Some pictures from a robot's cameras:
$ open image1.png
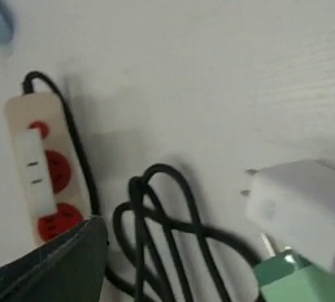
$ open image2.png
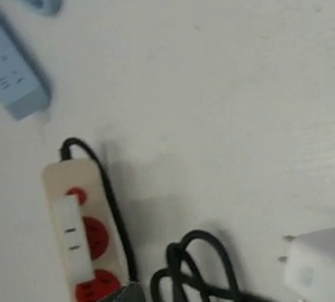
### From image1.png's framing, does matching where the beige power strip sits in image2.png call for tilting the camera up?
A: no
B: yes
B

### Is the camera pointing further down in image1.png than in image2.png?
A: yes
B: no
A

